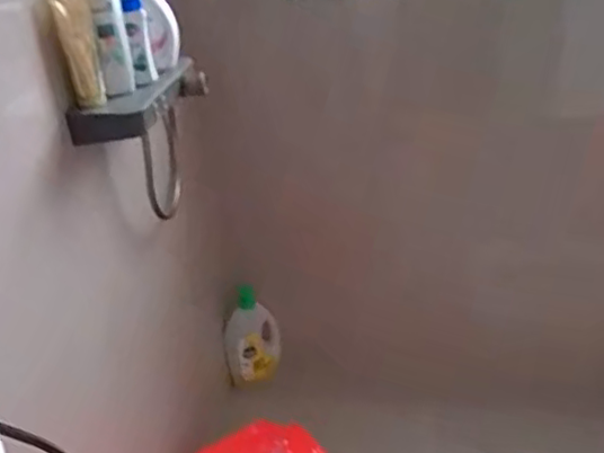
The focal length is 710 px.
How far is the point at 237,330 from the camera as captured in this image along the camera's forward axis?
6.687ft

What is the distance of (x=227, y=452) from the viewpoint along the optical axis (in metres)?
1.585

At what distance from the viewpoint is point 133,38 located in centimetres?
126.0

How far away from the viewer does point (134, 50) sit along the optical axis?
1.274 metres

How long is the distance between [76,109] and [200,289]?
1.029 metres

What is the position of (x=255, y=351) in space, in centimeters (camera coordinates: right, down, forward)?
(-13.4, 35.7, 203.1)

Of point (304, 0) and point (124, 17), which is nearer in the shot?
point (124, 17)

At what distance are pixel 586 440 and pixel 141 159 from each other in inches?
61.96

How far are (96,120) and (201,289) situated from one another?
1041 millimetres

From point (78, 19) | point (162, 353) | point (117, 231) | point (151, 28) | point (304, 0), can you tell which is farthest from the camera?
point (162, 353)

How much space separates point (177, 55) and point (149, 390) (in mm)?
1281

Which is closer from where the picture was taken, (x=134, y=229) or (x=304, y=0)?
(x=134, y=229)

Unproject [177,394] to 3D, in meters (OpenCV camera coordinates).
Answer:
(-0.401, 0.542, 2.276)

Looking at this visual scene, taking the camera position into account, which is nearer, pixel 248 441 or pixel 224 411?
pixel 248 441

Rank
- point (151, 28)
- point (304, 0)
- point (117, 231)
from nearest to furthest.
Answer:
point (151, 28)
point (117, 231)
point (304, 0)

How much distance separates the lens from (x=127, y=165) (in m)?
1.422

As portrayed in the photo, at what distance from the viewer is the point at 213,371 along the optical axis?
2.270 meters

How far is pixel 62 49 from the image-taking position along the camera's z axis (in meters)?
1.172

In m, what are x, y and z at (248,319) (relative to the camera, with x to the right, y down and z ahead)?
(-0.156, 0.271, 2.060)

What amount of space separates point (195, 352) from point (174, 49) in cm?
122.0

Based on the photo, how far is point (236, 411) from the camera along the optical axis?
2.206 m

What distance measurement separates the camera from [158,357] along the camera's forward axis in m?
2.298

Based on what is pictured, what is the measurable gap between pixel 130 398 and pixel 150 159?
44.25 inches
